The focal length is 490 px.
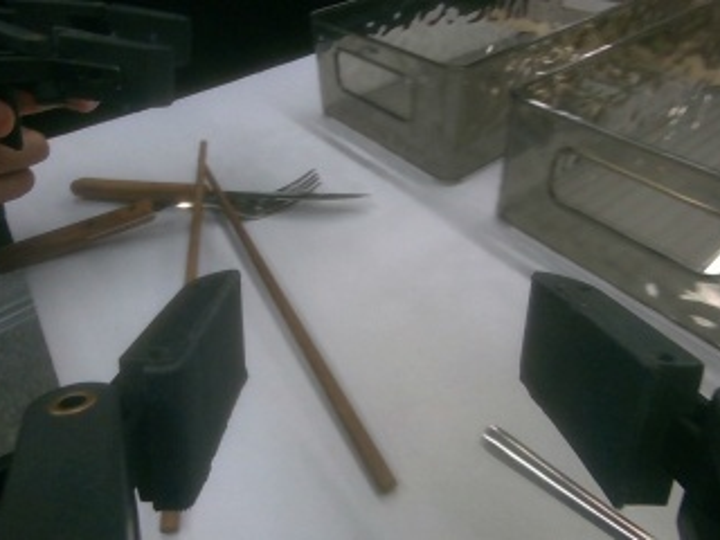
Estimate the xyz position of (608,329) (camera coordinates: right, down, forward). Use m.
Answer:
(0.039, 0.009, 0.079)

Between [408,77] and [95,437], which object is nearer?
[95,437]

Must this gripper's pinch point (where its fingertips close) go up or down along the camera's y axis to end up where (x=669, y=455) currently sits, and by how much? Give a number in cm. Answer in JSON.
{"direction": "down", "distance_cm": 2.0}

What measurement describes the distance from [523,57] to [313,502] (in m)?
0.265

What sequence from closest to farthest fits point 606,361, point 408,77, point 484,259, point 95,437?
point 95,437
point 606,361
point 484,259
point 408,77

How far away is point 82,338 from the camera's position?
241 millimetres

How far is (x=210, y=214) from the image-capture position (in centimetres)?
31.1

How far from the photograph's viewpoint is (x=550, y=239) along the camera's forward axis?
266 millimetres

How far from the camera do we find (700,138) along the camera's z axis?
0.340m

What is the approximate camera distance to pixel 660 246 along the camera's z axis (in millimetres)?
267

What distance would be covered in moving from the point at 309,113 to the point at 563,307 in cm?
35.5

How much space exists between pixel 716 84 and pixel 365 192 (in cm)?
29.9

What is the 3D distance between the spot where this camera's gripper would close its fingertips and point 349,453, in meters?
0.104

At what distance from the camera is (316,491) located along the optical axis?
0.598 feet

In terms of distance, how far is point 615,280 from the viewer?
24.3 centimetres

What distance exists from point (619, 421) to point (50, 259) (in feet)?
1.017

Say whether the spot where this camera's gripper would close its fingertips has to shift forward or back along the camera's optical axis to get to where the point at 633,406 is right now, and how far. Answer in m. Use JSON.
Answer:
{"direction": "back", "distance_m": 0.041}

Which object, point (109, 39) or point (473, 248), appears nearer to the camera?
point (109, 39)

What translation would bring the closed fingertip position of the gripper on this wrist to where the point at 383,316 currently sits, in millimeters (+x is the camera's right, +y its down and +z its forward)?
(8, 16, 131)

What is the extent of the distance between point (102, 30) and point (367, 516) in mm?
256

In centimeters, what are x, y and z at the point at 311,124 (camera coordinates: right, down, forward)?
(-3.9, -11.6, 39.1)

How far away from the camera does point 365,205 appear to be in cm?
31.0

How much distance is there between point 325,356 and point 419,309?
54mm

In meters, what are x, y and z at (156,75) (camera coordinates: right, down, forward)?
(-0.081, -0.077, 0.190)

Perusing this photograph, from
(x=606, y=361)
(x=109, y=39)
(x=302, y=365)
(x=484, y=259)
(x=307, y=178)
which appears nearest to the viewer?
(x=606, y=361)

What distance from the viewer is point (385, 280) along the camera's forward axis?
262 millimetres

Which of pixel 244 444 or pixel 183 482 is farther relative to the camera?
pixel 244 444
